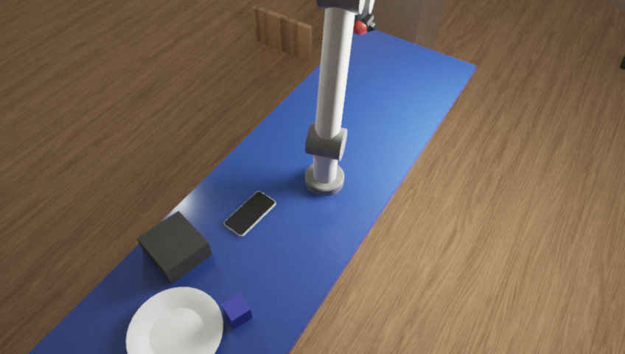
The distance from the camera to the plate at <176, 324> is 1.20 meters.
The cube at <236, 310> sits 1.17 meters from the camera.
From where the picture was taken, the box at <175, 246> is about 1.27 meters away.
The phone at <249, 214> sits 1.41 meters from the camera.
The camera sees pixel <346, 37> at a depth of 1.14 meters.
